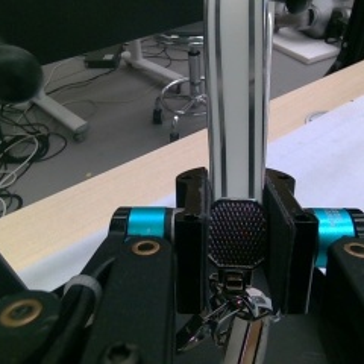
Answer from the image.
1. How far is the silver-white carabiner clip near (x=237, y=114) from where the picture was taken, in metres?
0.09
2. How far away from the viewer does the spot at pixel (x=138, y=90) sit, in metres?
1.77
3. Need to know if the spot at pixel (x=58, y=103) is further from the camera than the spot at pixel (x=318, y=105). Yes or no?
Yes
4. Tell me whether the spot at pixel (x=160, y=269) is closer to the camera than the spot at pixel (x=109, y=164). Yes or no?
Yes
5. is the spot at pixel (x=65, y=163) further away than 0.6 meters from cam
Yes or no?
Yes
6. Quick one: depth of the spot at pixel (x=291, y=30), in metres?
2.14
